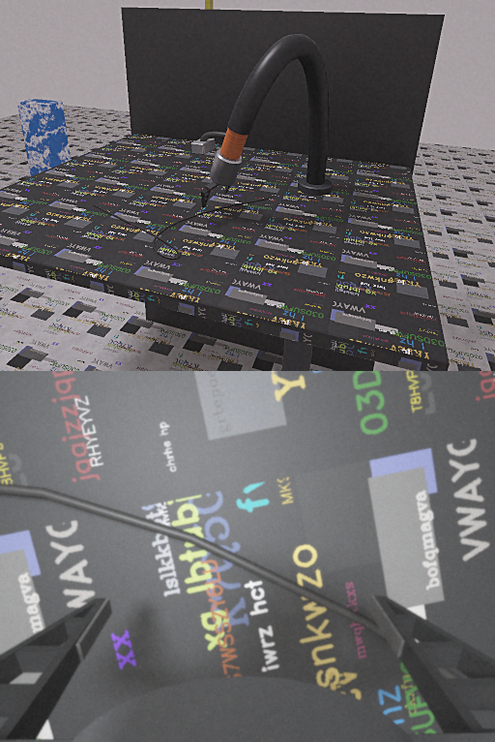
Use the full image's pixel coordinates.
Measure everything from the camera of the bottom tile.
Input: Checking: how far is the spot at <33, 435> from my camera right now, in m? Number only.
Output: 0.132
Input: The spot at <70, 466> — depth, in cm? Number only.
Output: 13.4
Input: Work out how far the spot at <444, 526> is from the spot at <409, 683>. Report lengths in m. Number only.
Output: 0.069
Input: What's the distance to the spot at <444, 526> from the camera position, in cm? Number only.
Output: 14.3
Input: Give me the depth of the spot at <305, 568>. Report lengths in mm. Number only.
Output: 142
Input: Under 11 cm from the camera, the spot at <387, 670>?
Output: No
